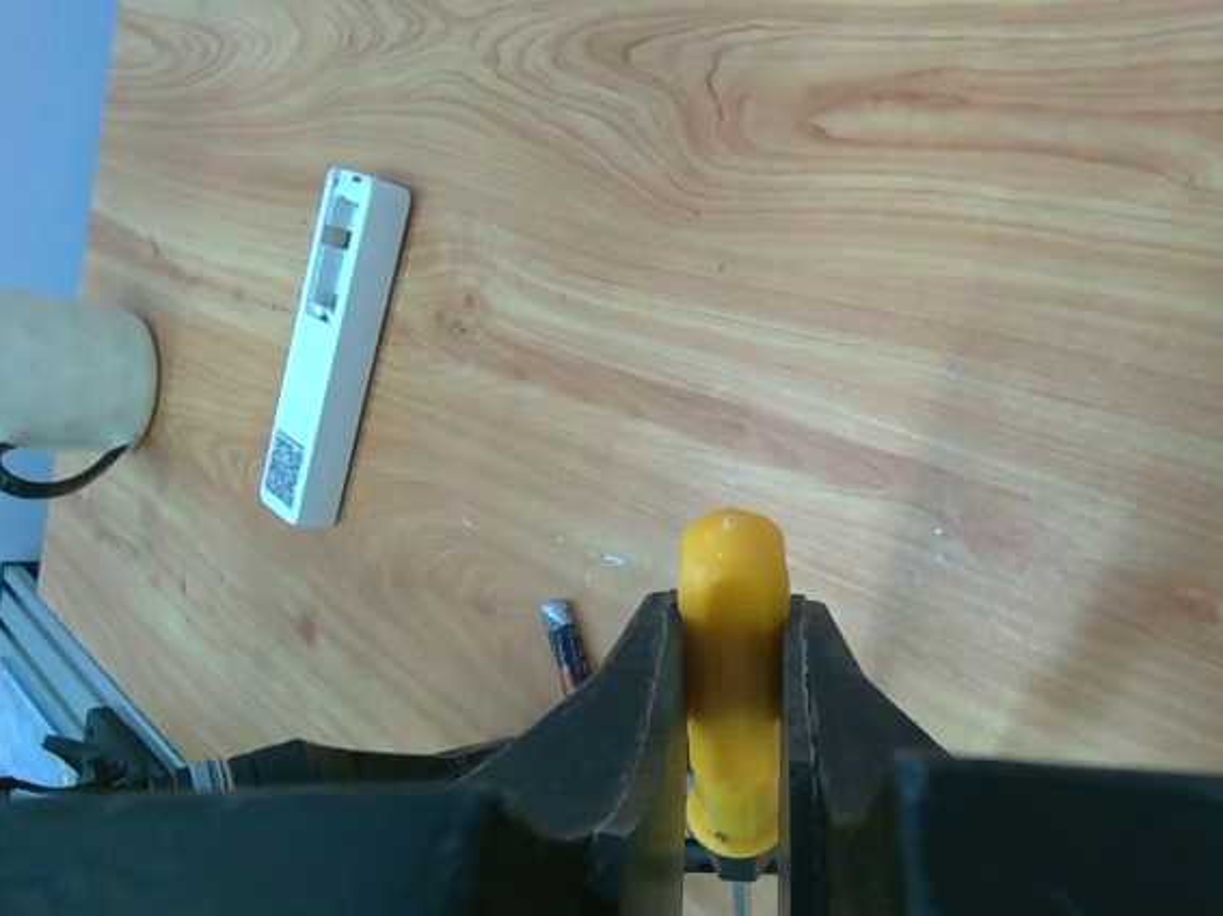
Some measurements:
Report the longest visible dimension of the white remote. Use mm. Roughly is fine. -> 147 millimetres
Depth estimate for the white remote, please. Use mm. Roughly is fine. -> 380 millimetres
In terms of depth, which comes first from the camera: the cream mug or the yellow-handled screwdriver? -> the yellow-handled screwdriver
